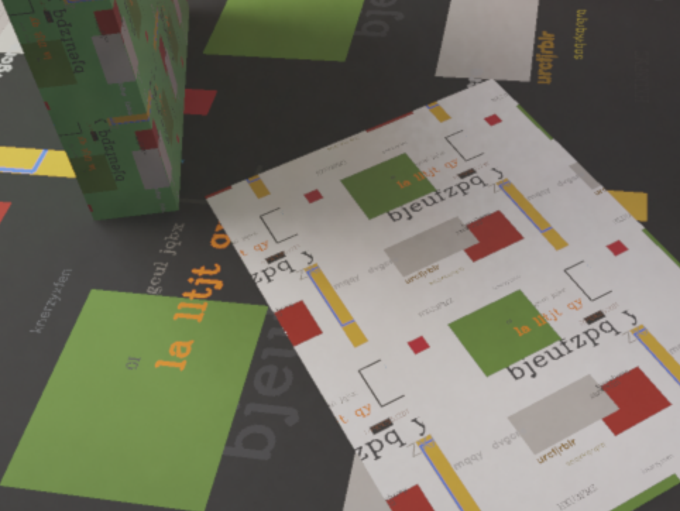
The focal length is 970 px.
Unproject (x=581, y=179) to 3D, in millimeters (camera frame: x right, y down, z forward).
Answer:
(147, -46, 584)

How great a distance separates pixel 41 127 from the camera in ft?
2.187

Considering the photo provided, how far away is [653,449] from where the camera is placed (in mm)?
463

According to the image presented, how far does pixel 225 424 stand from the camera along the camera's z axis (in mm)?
498

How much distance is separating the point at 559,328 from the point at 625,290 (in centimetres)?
4.6

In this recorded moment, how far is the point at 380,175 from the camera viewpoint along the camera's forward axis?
1.980ft

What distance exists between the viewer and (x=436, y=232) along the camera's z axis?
568 millimetres

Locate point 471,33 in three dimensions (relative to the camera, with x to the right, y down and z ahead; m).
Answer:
(0.095, -0.159, 0.690)

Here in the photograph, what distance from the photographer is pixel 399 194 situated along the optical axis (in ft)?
1.940

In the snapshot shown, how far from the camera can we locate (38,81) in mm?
521

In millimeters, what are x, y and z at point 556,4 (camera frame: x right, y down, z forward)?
(159, -183, 702)

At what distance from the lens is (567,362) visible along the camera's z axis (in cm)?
50.0

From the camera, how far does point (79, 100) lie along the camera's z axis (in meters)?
0.532
